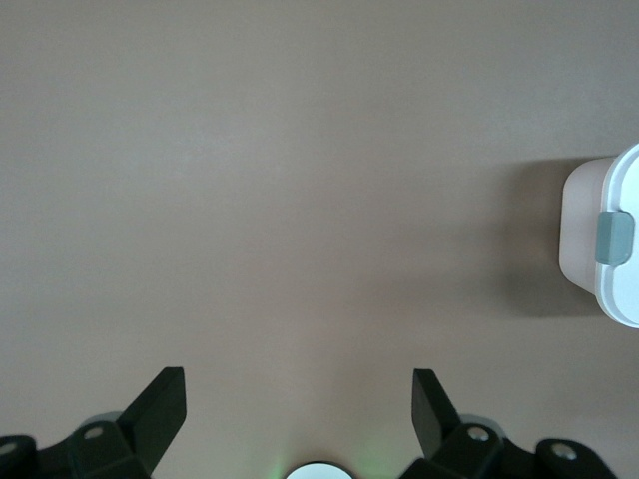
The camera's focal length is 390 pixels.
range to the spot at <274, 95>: 59 cm
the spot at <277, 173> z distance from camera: 61 cm
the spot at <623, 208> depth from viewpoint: 45 cm
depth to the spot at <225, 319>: 66 cm
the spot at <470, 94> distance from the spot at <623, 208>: 26 cm
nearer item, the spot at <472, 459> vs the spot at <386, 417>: the spot at <472, 459>
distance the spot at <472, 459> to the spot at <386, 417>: 64 cm
